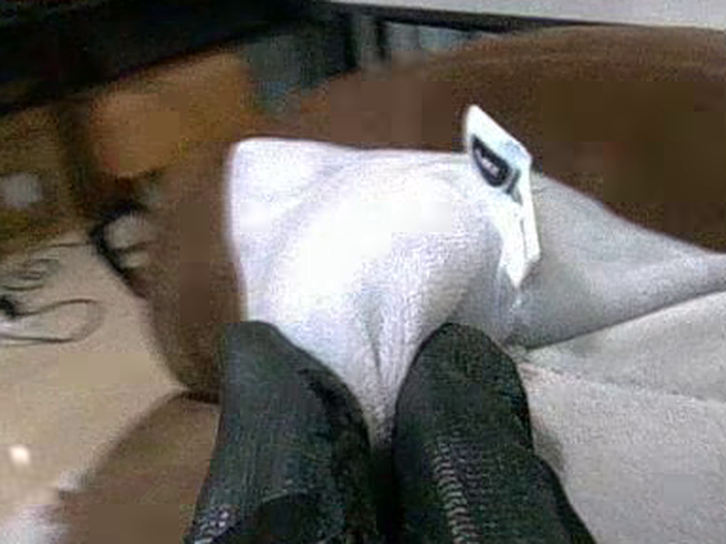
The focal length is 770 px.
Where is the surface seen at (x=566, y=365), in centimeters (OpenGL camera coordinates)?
(3.1, -1.4, -11.9)

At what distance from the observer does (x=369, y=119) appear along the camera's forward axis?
2.785ft

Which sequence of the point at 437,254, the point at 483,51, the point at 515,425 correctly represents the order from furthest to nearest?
1. the point at 483,51
2. the point at 437,254
3. the point at 515,425

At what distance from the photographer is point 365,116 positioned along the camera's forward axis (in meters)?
0.851

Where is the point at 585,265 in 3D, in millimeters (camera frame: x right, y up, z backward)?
(35, 1, -126)

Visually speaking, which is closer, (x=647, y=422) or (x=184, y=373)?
(x=647, y=422)

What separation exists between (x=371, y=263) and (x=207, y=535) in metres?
0.038

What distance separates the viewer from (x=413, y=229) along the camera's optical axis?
3.70 inches

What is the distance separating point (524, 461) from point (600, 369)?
5.4cm

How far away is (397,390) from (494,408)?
1.1 centimetres

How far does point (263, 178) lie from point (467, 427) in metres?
0.077

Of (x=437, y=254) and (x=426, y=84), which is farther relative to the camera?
(x=426, y=84)

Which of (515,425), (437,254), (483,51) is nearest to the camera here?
(515,425)

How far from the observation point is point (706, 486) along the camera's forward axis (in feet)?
0.266

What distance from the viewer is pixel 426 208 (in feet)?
0.322

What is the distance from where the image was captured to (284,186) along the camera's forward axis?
125 millimetres

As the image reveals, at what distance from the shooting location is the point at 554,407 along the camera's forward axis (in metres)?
0.096

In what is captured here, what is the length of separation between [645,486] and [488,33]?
927 millimetres

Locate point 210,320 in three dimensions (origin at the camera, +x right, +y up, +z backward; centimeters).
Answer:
(-16.8, -5.3, -83.0)

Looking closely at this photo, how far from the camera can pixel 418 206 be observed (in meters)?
0.098

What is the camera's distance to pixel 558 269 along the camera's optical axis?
122 millimetres

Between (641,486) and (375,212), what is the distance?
4.4cm
